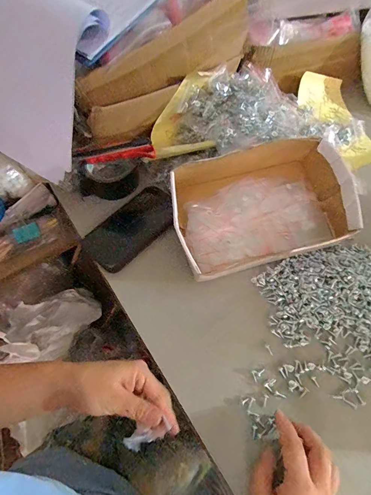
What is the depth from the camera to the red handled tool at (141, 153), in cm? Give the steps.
Edges: (87, 156), (214, 147)
Physical size across the view ≈ 21.2 cm
Size in the image = √((214 - 87)² + (156 - 147)²) = 127 px
Focal length ≈ 300 px
Distance = focal length · physical size / size in the image = 300 · 21.2 / 127 = 50.1 cm
